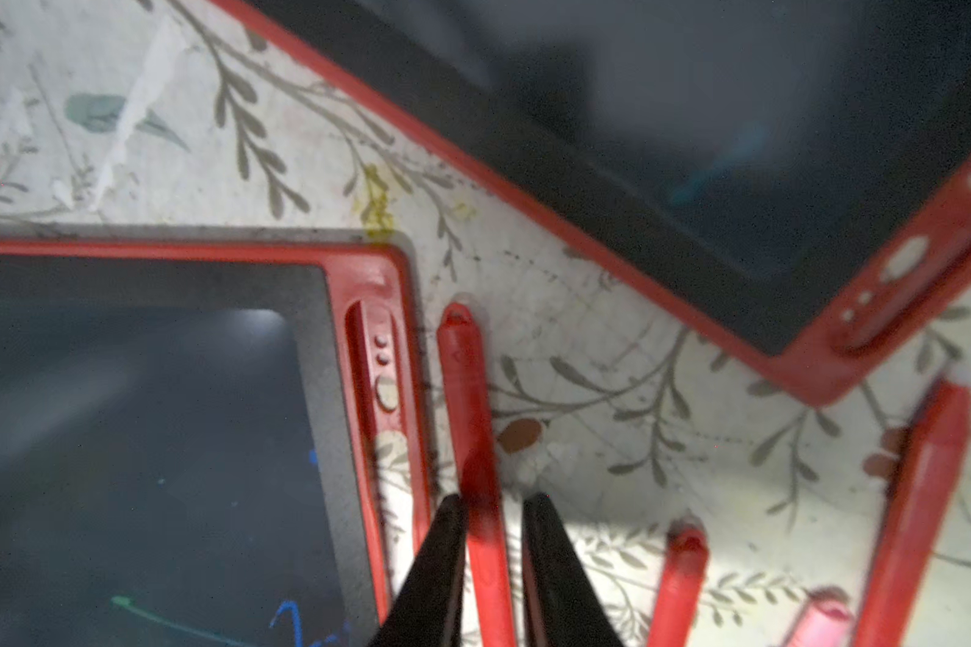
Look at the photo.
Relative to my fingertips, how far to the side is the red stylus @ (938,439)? 8.2 cm to the right
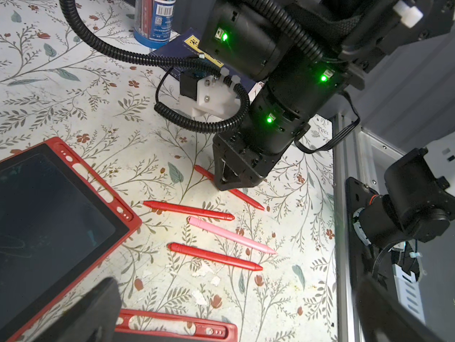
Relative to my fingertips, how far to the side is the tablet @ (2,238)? 20.4 cm to the left
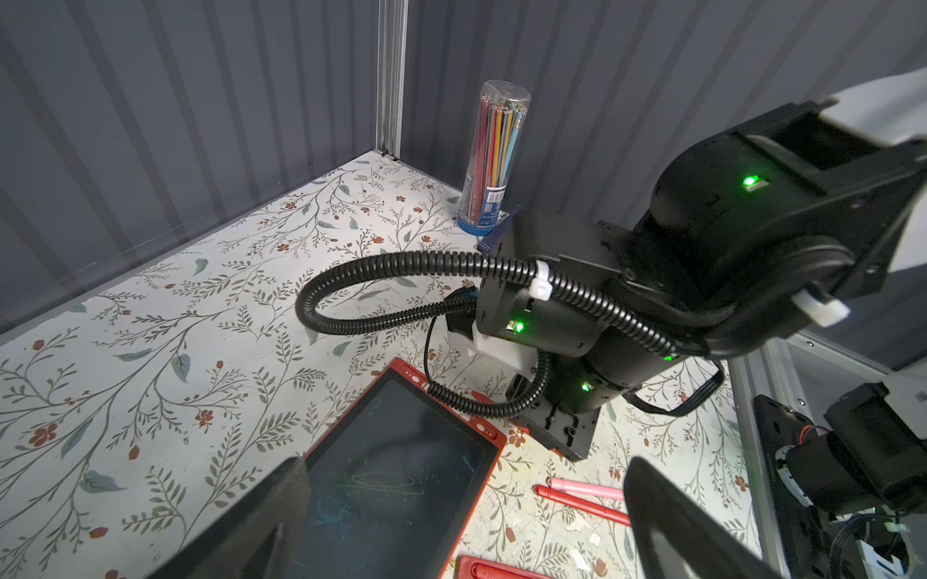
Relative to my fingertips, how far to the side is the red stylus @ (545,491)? 7.7 cm to the right
